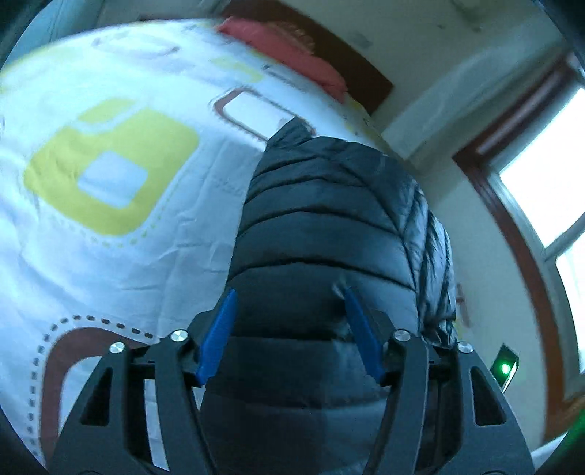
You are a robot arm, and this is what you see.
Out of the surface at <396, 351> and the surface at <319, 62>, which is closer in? Closer: the surface at <396, 351>
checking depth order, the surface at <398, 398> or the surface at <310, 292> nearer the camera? The closer one is the surface at <398, 398>.
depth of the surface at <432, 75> I'd estimate 112.5 centimeters.
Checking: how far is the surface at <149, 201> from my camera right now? Depth: 18.5 centimeters.
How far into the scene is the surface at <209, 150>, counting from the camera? It's 27.2 centimeters away.
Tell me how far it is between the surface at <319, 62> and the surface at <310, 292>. The distance is about 140.2 centimeters.
